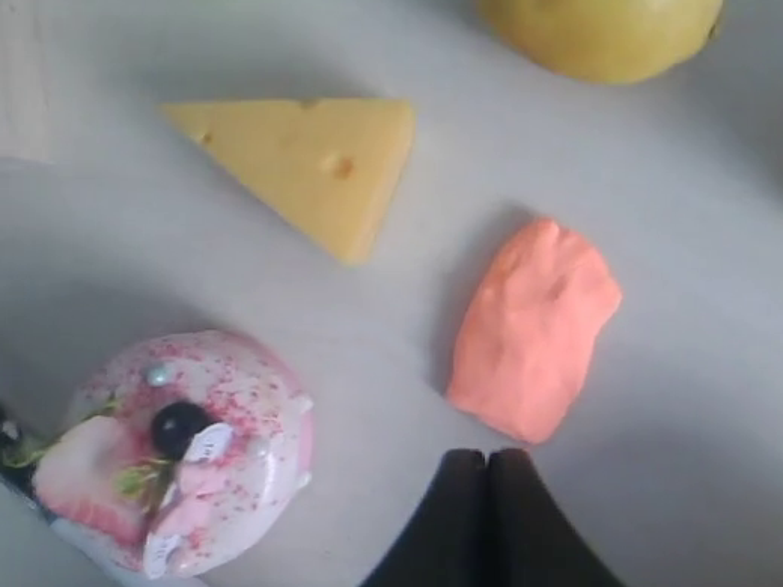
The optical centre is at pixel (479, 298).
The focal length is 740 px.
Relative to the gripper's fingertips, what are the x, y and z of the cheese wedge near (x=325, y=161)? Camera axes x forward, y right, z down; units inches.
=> (4.1, -1.9, -2.9)
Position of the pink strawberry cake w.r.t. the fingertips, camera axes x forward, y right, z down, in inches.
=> (3.4, -3.3, 0.4)
